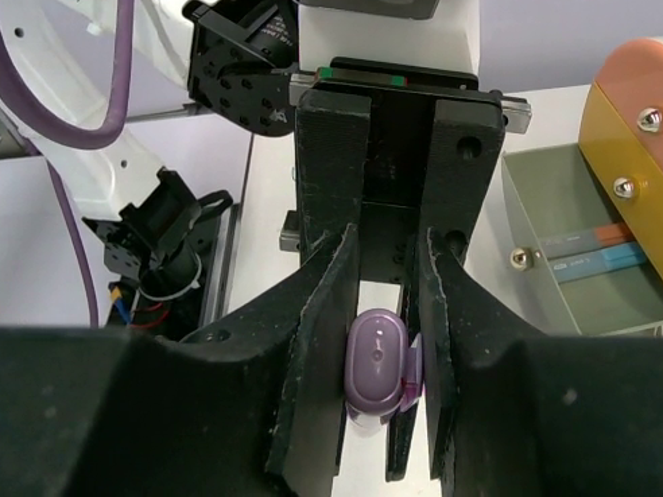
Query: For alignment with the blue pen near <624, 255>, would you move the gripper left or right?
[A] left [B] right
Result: B
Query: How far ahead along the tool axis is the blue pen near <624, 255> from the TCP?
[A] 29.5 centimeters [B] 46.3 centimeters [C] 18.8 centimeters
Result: C
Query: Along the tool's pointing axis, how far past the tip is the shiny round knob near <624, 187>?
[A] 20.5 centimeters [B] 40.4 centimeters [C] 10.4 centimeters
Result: A
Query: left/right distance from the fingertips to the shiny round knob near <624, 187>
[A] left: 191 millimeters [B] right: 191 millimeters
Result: B
